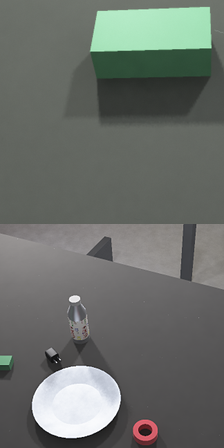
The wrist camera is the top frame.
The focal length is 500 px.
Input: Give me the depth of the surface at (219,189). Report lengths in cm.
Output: ~23.0 cm.
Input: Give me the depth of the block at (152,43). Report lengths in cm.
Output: ~26.8 cm.
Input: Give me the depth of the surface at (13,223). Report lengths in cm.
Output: ~23.5 cm.
